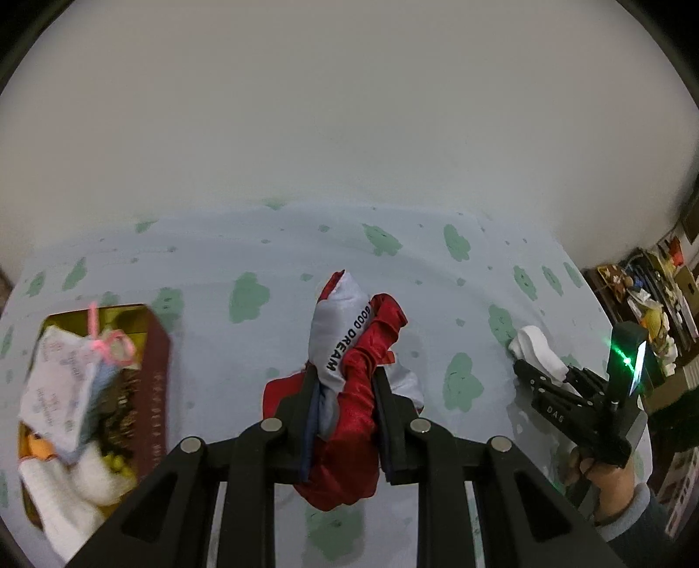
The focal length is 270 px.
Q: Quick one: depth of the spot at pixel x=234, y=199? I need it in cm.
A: 33.6 centimeters
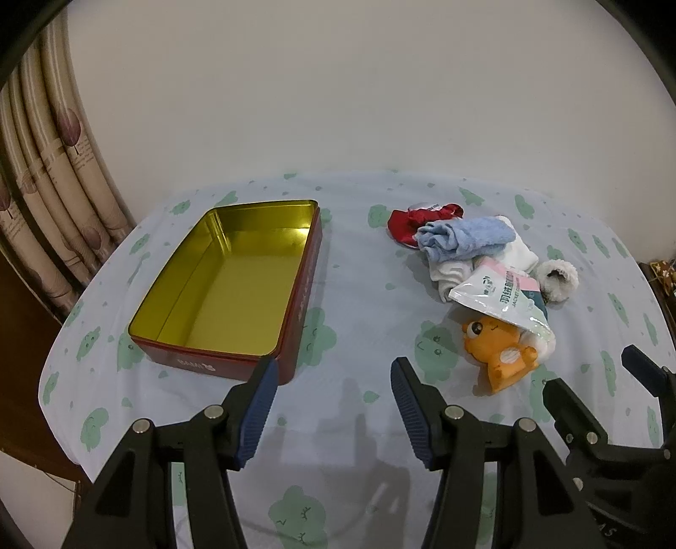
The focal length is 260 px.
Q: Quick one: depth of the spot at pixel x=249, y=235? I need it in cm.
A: 37.8 centimeters
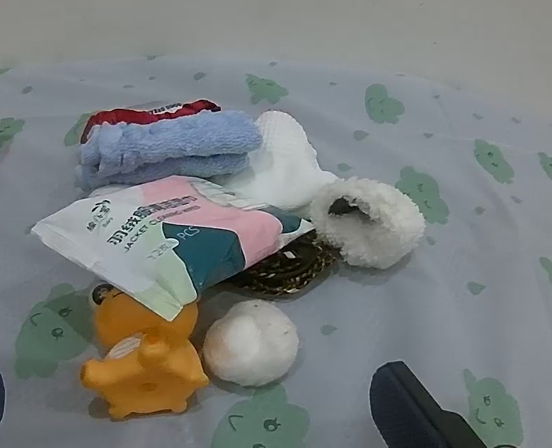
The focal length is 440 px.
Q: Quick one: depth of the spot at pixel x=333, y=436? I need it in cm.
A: 19.0 centimeters
